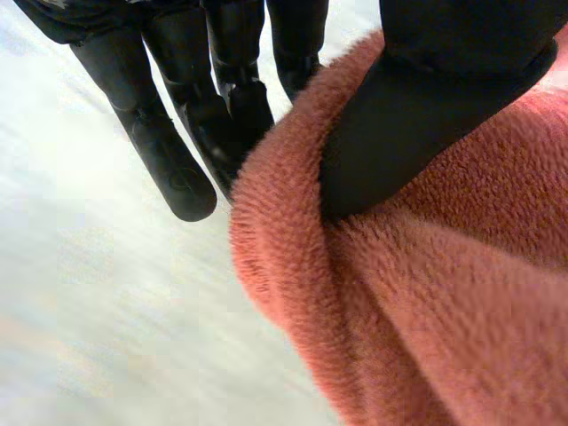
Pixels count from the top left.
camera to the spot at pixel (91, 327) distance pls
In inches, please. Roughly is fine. ~17 in
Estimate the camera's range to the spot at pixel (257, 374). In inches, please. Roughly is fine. ~18 in
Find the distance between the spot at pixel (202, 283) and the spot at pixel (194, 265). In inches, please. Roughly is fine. ~1 in
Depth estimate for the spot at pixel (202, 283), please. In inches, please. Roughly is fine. ~18 in
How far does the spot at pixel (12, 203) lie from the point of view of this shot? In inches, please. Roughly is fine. ~17 in
